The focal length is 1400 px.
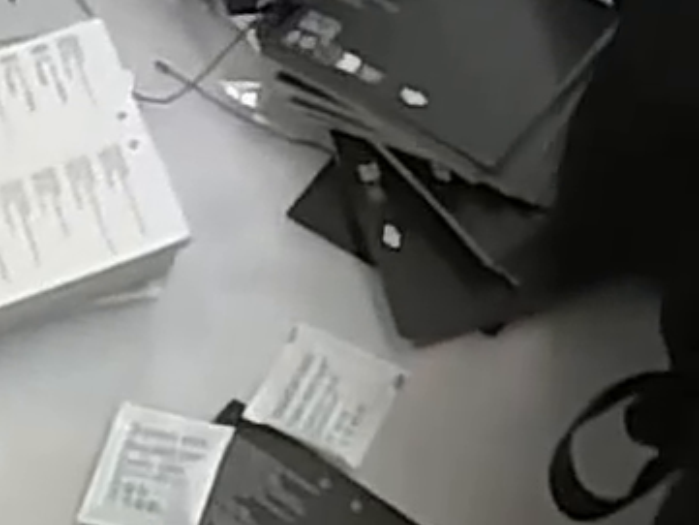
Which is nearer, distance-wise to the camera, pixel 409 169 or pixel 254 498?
pixel 254 498

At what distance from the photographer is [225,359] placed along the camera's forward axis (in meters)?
0.480

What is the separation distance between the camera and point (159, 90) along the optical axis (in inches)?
21.17

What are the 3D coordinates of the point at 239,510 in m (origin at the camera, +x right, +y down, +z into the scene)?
(-0.035, 0.079, 0.455)

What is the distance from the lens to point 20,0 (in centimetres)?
56.1

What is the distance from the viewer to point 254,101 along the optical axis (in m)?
0.538

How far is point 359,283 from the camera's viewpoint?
49.5cm

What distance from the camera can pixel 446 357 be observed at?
0.483m

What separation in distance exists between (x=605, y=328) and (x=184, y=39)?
0.197m

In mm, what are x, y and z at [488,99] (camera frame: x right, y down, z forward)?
(49, -57, 488)

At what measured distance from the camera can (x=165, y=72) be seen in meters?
0.540

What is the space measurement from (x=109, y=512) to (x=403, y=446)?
9.7 cm

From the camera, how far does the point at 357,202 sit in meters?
0.510

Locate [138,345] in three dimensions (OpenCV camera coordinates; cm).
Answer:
(-7.2, 2.8, 48.5)

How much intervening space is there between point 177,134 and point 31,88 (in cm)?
5.8

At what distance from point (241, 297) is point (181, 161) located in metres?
0.064

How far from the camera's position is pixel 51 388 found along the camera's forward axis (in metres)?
0.479

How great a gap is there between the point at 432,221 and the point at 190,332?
93mm

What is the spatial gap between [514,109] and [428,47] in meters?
0.040
